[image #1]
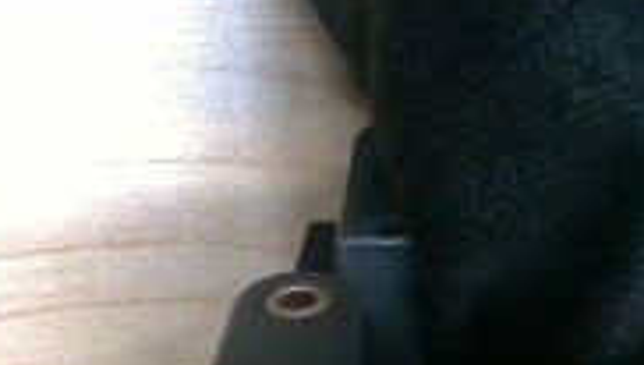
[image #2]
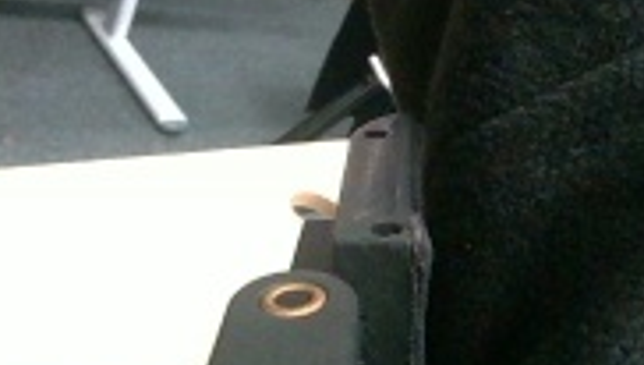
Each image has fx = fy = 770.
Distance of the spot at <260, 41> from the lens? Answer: Somewhere near 2380 mm.
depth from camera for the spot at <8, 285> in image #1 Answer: Close to 109 mm.
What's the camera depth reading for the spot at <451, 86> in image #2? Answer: Close to 81 mm.
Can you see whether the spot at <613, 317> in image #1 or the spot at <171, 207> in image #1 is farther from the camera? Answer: The spot at <171, 207> in image #1 is deeper.
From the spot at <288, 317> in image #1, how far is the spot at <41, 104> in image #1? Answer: It comes to 60 mm.
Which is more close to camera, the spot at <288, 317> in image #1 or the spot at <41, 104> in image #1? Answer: The spot at <288, 317> in image #1 sits closer.
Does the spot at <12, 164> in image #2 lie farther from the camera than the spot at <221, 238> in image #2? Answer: yes
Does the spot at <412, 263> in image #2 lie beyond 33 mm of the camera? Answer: yes
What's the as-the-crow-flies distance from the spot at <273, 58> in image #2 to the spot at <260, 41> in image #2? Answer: Roughly 108 mm.
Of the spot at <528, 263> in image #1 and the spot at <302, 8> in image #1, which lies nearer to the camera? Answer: The closer one is the spot at <528, 263> in image #1.
